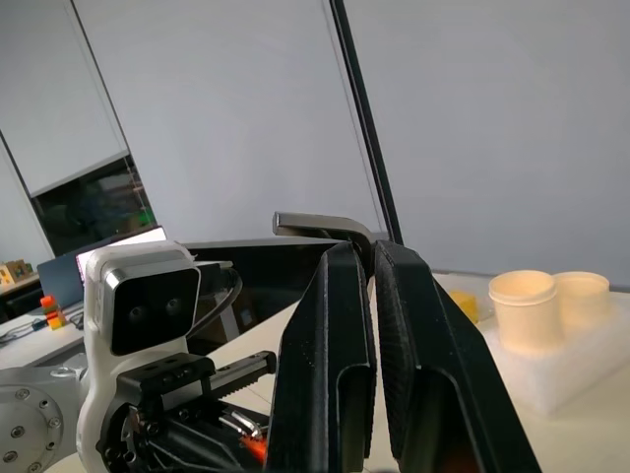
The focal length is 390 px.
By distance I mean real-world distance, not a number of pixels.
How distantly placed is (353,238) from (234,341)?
2.131 feet

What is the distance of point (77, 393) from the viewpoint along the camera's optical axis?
8.06 inches

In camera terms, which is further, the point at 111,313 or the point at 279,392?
the point at 111,313

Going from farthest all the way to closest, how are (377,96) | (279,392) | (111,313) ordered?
(377,96) → (111,313) → (279,392)

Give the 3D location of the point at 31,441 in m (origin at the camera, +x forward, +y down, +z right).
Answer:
(0.199, 0.106, -0.144)

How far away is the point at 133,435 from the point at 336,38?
0.908 metres

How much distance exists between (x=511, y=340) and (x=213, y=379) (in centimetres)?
28.4

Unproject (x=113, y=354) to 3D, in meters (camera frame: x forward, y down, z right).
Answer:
(0.167, 0.051, -0.085)

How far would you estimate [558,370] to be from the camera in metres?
0.355

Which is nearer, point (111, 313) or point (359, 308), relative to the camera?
point (359, 308)

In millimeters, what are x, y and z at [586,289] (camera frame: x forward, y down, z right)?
(383, 53, 275)

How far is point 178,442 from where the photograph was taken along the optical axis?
0.142m

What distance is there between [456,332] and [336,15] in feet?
3.125

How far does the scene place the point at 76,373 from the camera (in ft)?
0.684

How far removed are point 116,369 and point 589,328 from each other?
0.408 meters

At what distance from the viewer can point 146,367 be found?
0.577 ft

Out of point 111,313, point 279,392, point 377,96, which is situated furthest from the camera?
point 377,96

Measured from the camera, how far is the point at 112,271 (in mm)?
159

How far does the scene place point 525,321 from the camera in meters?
0.350

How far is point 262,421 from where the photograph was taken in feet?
0.481

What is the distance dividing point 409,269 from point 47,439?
0.224 m

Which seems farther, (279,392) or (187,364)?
(187,364)

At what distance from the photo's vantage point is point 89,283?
0.165 meters
